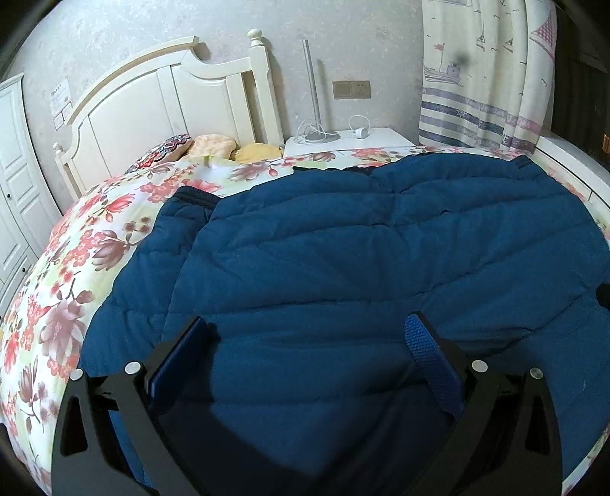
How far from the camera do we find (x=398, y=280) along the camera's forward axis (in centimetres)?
11.8

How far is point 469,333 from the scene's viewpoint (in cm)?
9.1

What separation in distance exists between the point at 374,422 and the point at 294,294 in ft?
0.235

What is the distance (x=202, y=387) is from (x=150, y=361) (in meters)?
0.029

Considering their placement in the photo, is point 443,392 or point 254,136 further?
point 254,136

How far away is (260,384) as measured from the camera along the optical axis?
0.087m

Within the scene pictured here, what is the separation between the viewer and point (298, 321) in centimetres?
10.6

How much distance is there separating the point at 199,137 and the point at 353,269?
108.2cm

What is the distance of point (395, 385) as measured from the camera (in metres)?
0.084

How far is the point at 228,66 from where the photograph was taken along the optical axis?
2.460 feet

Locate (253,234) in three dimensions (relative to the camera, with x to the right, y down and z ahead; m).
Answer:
(-0.036, -0.012, 0.158)

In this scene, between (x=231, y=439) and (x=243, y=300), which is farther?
(x=243, y=300)

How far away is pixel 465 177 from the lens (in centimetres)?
16.8

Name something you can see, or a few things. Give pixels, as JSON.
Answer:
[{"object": "flowered bed", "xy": [76, 275]}]

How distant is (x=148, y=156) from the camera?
2.375 feet

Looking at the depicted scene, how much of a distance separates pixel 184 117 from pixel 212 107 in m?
0.158

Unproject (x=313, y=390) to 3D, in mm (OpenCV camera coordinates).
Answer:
(3, 56, 84)

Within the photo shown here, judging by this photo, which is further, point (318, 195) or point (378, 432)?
point (318, 195)
